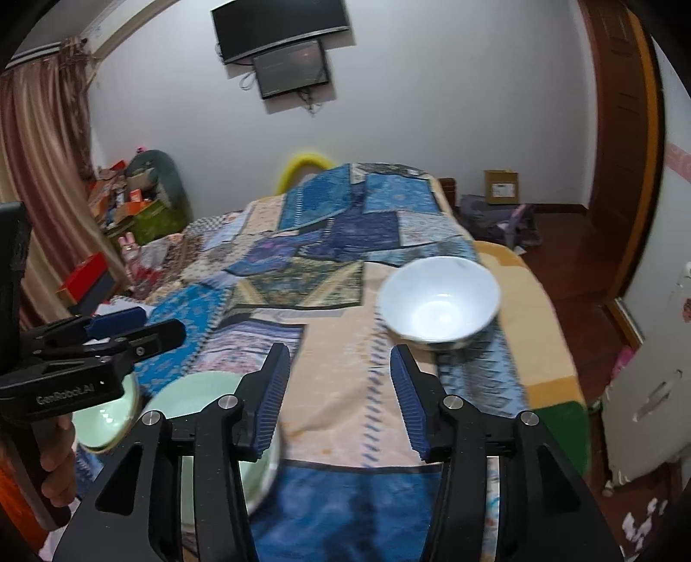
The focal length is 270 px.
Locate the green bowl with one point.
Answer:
(108, 424)

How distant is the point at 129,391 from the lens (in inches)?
10.42

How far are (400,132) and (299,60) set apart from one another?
0.718m

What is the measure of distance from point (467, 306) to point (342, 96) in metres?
1.431

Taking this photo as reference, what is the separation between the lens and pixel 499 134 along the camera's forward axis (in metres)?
1.244

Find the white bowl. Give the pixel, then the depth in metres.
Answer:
(439, 303), 0.337 metres

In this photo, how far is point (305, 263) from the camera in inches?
20.46

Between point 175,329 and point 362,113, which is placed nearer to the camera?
point 175,329

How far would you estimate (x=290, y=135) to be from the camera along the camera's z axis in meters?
1.389

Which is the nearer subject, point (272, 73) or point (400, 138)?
point (272, 73)

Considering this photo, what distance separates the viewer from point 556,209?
1.497 meters

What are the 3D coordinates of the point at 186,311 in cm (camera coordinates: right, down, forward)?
(-29.7, 4.6, 46.4)

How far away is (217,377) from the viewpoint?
28.2cm

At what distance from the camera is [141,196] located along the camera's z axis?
1.364 m

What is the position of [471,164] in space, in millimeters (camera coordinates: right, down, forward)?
(838, -772, 1411)

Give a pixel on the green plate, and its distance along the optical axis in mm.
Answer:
(194, 394), 275 mm

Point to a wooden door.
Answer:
(622,151)

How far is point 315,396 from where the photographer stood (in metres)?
0.267

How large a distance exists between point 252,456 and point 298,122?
1.636 meters

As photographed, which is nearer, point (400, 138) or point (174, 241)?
point (174, 241)

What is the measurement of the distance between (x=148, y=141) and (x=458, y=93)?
2.068 m
